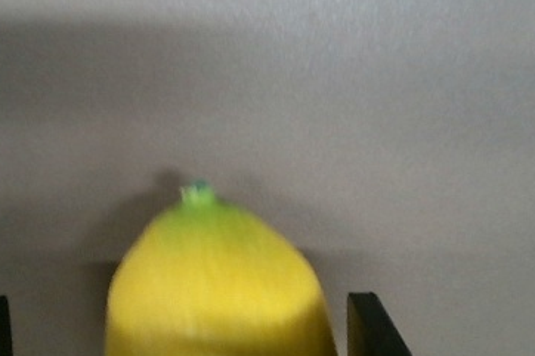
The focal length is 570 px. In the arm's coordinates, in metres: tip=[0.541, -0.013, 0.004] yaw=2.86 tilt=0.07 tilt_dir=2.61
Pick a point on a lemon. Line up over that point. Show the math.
Lemon: at (222, 330)
Where the gripper would land: (180, 302)
Gap right in the picture ≈ 0.009 m
Gap up in the picture ≈ 0.015 m, after correcting for the viewing angle (in raw pixels, the point is below the landing spot)
Picture right, in the arm's axes = (cos(yaw), sin(yaw)) = (cos(2.86), sin(2.86)) = (-0.961, 0.278)
Picture up, in the arm's axes = (-sin(yaw), cos(yaw)) = (-0.278, -0.961)
Move = gap right * picture right + gap up * picture up = 0.009 * (-0.961, 0.278) + 0.015 * (-0.278, -0.961) = (-0.013, -0.012) m
Goal = tip + move = (0.541, -0.013) + (-0.013, -0.012) = (0.528, -0.025) m
Length of the move = sqrt((-0.013)^2 + (-0.012)^2) = 0.018 m
Lined up to begin with (within 0.02 m)? 0.018 < 0.02, so yes
